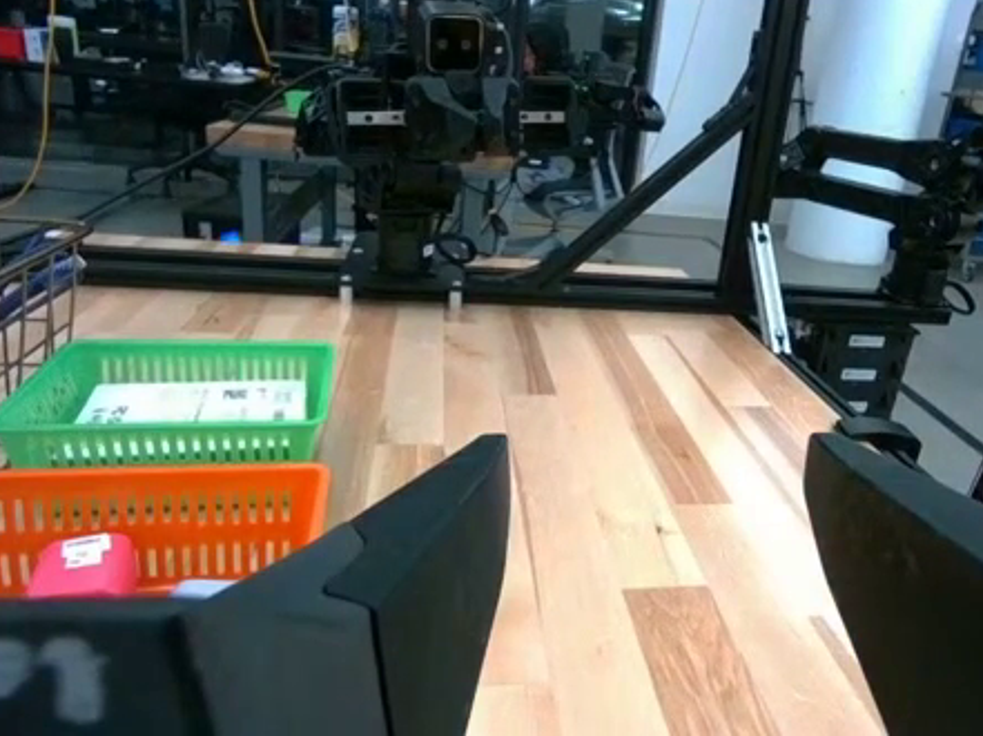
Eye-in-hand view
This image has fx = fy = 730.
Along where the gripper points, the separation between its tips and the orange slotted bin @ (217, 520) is 0.178m.
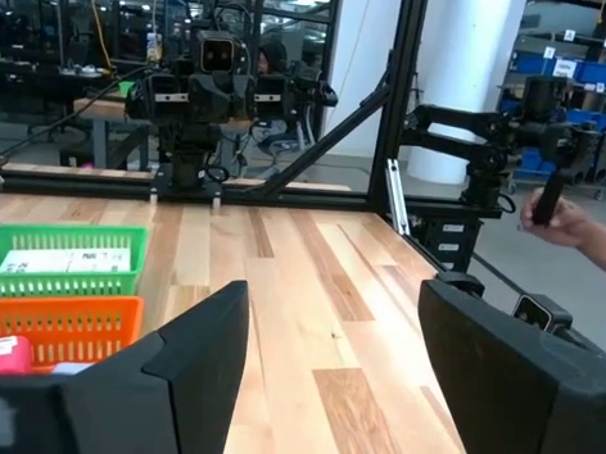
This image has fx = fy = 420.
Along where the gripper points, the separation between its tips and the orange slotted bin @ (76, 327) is 0.178m.
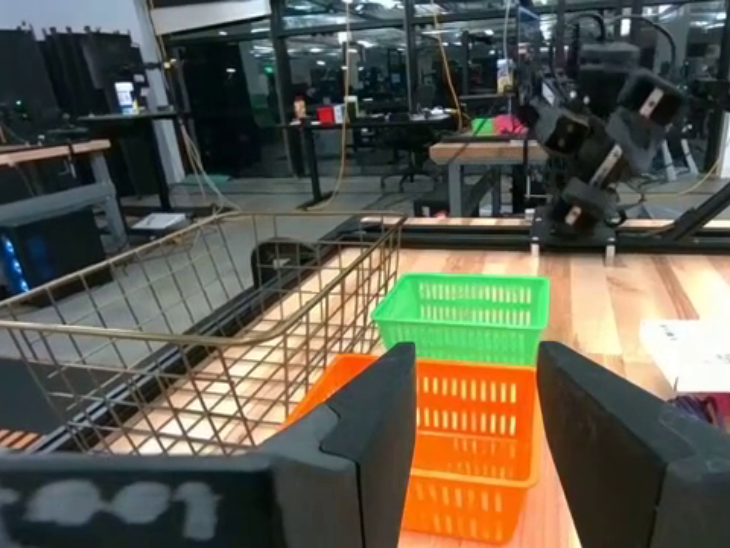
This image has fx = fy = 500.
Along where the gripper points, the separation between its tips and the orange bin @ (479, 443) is 0.195m.
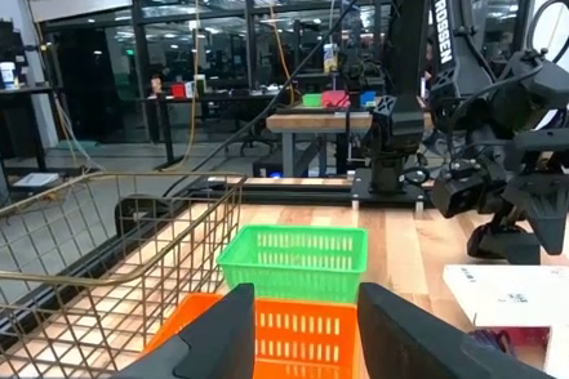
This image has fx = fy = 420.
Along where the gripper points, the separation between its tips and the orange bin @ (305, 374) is 0.189m.
